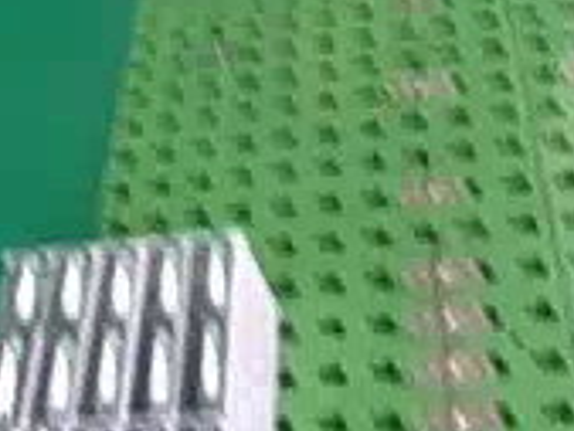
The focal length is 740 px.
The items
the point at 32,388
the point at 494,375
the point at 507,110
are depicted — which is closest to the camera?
the point at 32,388

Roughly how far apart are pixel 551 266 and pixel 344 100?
0.319 meters

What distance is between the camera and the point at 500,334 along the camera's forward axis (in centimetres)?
68.5

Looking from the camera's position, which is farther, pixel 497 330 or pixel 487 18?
pixel 487 18

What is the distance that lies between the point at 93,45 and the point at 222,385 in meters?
0.531

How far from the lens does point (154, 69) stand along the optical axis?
3.238ft

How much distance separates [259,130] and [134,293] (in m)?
0.342

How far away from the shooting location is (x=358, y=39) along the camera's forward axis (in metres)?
0.942

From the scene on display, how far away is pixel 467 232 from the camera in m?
0.753

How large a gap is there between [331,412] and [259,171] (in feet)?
0.995

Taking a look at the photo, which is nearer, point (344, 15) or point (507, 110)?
point (507, 110)

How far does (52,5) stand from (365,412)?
0.549 meters

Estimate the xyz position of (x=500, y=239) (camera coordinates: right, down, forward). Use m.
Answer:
(0.216, 0.025, 0.742)

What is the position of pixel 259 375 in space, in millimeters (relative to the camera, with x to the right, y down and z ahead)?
(-24, 140, 634)

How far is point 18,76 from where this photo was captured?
72.7 cm

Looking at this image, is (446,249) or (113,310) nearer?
(113,310)

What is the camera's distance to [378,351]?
2.298 feet

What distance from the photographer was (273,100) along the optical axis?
2.993ft

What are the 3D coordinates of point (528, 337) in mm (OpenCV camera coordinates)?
(224, 114, 678)

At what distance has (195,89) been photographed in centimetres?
95.0

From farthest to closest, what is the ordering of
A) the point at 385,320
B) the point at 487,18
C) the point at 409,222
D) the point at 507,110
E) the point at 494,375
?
the point at 487,18 → the point at 507,110 → the point at 409,222 → the point at 385,320 → the point at 494,375

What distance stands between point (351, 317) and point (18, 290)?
313 millimetres

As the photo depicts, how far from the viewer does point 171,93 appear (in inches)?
37.65
